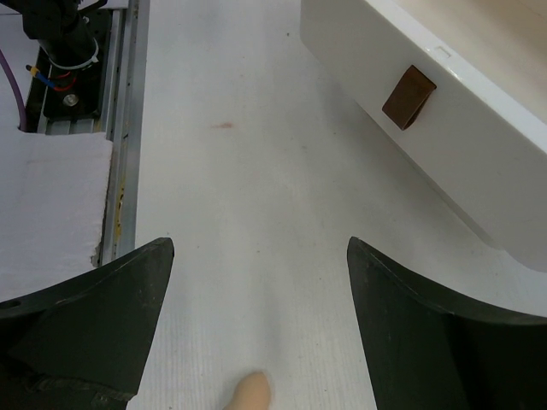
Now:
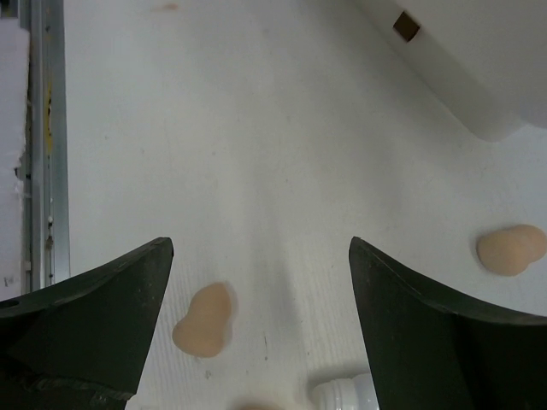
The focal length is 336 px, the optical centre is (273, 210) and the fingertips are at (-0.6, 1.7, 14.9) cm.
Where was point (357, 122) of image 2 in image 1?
[382, 228]
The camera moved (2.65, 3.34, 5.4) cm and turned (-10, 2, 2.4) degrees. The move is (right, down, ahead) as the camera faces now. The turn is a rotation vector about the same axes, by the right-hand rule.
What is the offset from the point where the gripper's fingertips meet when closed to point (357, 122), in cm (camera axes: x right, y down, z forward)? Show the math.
Same point in image 1: (382, 228)
Lens distortion: small
With the camera's turn undone = (382, 228) rotated by (10, -2, -2.4) degrees = (369, 165)
Disparity in y = 165 − 122 = 43 px
Pixels from centre = 165 − 210 = -45 px
Depth = (focal length × move down − pixels from centre × move ahead) ÷ disparity = (336 × 3.34 − (-45) × 5.4) ÷ 43 = (1122.24 − (-243)) ÷ 43 = 1365.24 ÷ 43 = 31.7 cm
Right of the camera = (x − centre x) × depth ÷ focal length = (357 − 273) × 31.7 ÷ 336 = 7.9 cm
Down from the camera = (y − centre y) × depth ÷ focal length = (122 − 210) × 31.7 ÷ 336 = -8.3 cm
Offset = (right, down, depth) − fingertips = (7.9, -8.3, 31.7) − (-0.6, 1.7, 14.9) = (8.5, -10.0, 16.8) cm
Between the fingers? no
